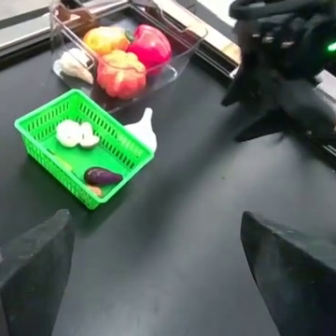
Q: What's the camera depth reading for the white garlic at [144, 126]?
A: 45.7 centimetres.
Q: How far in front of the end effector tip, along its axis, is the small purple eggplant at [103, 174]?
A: About 28.4 centimetres along the axis.
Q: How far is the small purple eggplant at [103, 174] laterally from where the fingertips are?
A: Should be 5.0 centimetres left.
